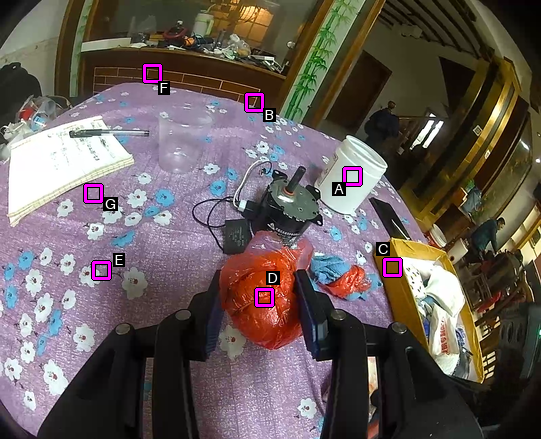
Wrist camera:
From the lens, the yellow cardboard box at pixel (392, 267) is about 0.244 m away.
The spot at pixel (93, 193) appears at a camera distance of 0.180 m.
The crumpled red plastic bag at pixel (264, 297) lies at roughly 0.102 m from the camera.
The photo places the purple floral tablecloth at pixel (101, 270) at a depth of 0.136 m.
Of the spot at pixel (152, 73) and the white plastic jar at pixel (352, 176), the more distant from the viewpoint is the spot at pixel (152, 73).
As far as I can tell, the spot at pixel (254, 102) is 0.997 m from the camera.
